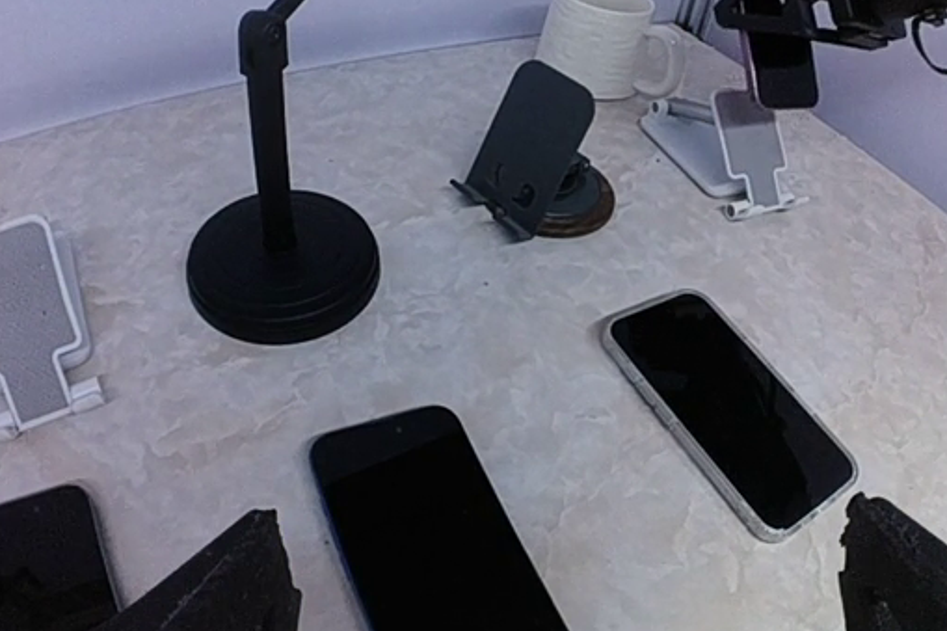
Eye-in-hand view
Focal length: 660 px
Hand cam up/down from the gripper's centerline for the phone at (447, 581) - down
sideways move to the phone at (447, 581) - 4 centimetres left
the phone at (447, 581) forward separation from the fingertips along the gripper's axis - 8 centimetres
